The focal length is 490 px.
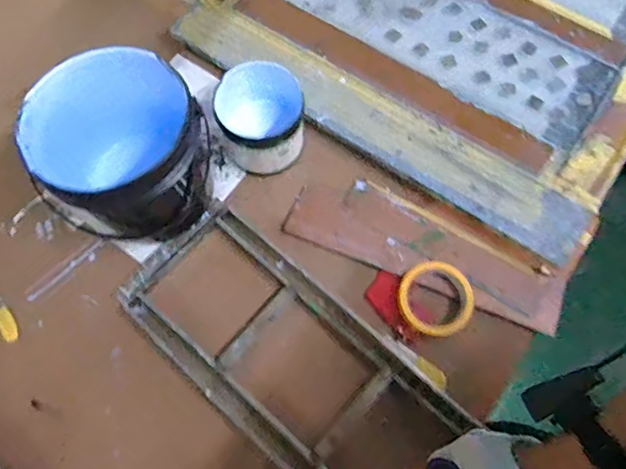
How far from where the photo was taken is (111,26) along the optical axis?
1.035 meters

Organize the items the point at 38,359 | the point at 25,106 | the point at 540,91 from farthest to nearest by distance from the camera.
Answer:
the point at 540,91
the point at 38,359
the point at 25,106

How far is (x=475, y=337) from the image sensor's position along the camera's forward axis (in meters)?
0.671

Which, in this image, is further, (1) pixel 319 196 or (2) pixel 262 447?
(1) pixel 319 196

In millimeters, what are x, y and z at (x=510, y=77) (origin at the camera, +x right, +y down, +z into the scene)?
(309, -246, 777)

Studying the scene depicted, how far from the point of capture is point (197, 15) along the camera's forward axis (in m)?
0.834

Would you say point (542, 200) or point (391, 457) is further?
point (542, 200)

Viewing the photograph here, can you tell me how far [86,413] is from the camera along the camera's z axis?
0.644 m

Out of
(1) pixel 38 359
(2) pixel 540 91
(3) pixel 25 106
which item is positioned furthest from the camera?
(2) pixel 540 91

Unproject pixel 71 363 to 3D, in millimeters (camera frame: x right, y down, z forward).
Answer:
(-325, 174, 667)

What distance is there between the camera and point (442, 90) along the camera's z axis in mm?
763

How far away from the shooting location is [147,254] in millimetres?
705

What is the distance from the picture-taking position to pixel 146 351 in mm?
658

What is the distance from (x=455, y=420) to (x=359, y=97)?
18.77 inches

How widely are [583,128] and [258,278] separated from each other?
53.3 cm

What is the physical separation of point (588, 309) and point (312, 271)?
1030 millimetres

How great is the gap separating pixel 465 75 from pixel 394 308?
1.272 feet

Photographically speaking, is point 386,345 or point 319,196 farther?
point 319,196

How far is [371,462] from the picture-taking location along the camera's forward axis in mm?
597

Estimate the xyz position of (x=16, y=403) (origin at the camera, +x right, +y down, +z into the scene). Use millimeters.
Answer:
(-383, 219, 640)

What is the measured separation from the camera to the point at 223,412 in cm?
62.9

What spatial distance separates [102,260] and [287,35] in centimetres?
45.5

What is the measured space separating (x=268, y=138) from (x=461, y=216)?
0.300 metres
